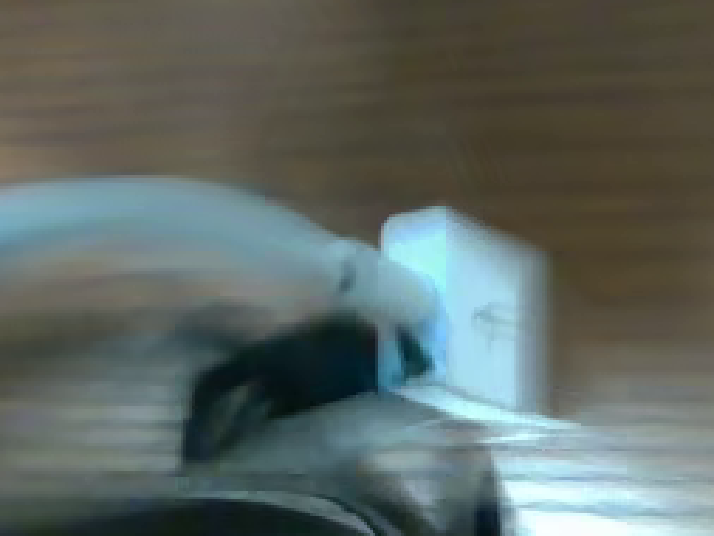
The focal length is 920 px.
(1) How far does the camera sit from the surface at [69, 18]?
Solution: 0.138 meters, roughly.
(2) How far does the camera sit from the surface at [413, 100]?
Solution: 0.129 meters, roughly.
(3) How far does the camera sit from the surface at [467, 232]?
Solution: 0.126 meters, roughly.
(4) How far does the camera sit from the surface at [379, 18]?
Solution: 0.129 meters, roughly.
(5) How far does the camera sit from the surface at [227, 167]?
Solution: 0.135 meters, roughly.
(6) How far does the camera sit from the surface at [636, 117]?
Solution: 0.123 meters, roughly.
